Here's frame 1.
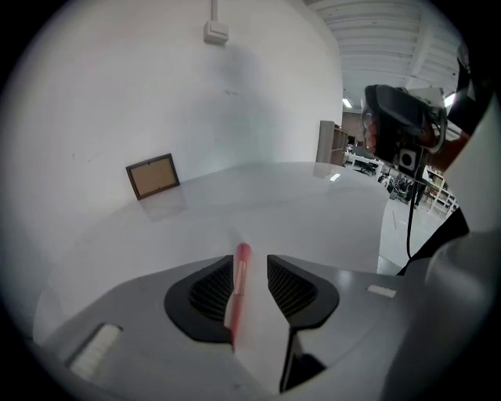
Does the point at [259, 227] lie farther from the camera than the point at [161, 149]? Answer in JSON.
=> {"value": false}
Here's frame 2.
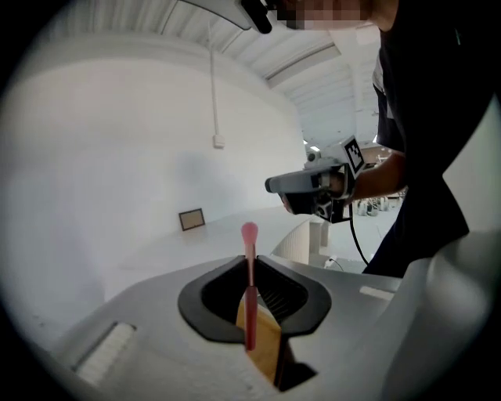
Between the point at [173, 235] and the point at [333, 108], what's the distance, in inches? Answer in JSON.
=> {"value_in": 148.6}
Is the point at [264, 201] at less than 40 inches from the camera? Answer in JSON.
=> {"value": false}
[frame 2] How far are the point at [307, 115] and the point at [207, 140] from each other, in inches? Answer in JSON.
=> {"value_in": 120.0}
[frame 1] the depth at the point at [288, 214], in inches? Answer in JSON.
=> {"value_in": 9.7}
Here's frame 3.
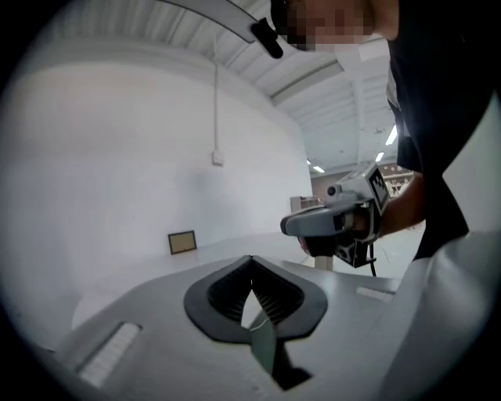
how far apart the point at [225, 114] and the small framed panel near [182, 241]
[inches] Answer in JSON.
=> {"value_in": 42.9}
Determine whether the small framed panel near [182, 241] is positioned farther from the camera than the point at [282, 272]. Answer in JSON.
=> {"value": true}
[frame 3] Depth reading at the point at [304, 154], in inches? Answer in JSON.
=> {"value_in": 84.3}
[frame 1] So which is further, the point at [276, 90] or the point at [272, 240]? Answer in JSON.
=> {"value": "point at [276, 90]"}
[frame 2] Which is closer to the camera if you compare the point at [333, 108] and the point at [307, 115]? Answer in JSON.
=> {"value": "point at [333, 108]"}
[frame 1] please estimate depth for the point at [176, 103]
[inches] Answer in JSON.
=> {"value_in": 11.7}
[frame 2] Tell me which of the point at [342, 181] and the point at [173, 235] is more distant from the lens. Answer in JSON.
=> {"value": "point at [173, 235]"}
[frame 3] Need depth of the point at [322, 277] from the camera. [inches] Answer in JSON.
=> {"value_in": 2.4}
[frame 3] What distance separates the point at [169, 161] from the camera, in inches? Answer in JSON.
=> {"value_in": 24.6}
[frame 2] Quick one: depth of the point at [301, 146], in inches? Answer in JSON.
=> {"value_in": 80.4}
